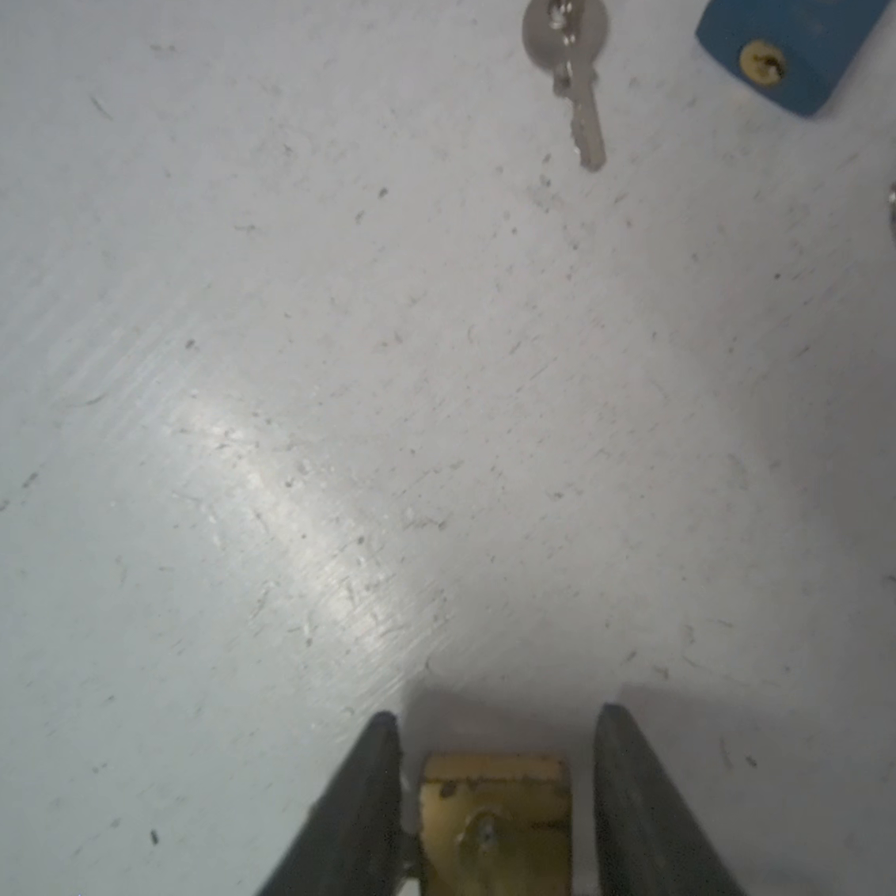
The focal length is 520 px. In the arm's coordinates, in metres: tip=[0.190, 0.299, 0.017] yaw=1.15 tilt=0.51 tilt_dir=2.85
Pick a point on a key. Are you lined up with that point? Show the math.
Key: pixel (562, 20)
Where the gripper would land: (482, 753)
Offset right in the picture ≈ 0.016 m
Offset up in the picture ≈ 0.121 m
Picture right, in the arm's axes = (cos(yaw), sin(yaw)) = (cos(1.15), sin(1.15)) = (0.408, 0.913)
Picture up, in the arm's axes = (-sin(yaw), cos(yaw)) = (-0.913, 0.408)
Move = offset right * picture right + offset up * picture up = 0.016 * (0.408, 0.913) + 0.121 * (-0.913, 0.408) = (-0.104, 0.064) m
New position = tip + move = (0.190, 0.299) + (-0.104, 0.064) = (0.086, 0.363) m
Length of the move = sqrt((-0.104)^2 + 0.064^2) = 0.122 m
Lined up (within 0.02 m)? 0.122 >= 0.02, so no
